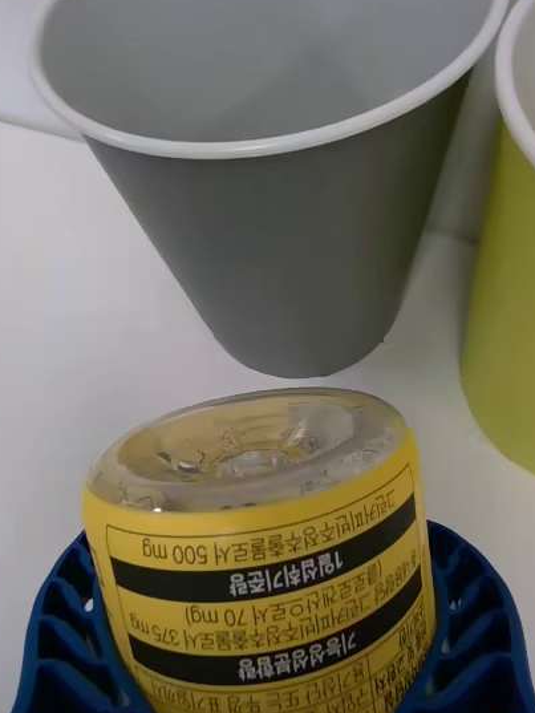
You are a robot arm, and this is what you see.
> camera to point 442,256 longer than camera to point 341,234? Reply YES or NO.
YES
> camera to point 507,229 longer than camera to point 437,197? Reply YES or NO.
NO
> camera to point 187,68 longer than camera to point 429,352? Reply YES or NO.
NO
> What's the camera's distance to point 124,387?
15.8 in
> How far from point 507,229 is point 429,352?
7.4 in
